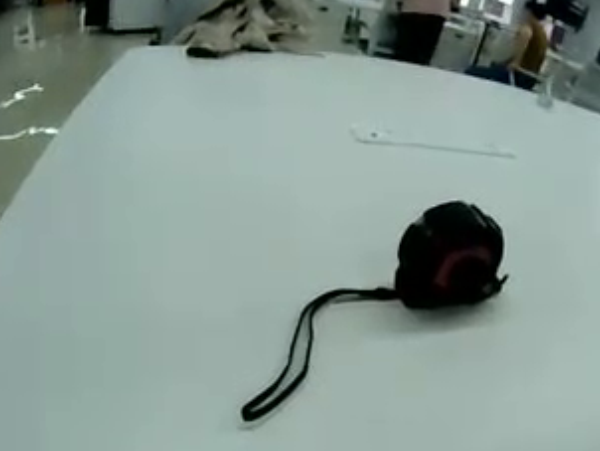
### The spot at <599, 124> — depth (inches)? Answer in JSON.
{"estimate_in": 45.8}

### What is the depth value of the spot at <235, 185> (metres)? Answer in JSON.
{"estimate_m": 0.466}

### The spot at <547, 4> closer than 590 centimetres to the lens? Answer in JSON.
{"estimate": true}

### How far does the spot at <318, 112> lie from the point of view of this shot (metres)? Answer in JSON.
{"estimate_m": 0.690}

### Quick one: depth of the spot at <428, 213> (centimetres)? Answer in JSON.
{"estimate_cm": 32.0}

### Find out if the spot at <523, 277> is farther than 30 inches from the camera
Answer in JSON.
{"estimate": false}

